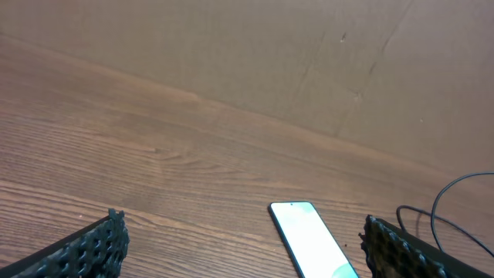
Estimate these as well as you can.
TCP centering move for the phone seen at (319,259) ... right by 88 mm and down by 190 mm
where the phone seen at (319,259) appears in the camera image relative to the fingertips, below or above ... below
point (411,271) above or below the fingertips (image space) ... below
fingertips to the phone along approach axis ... 135 mm
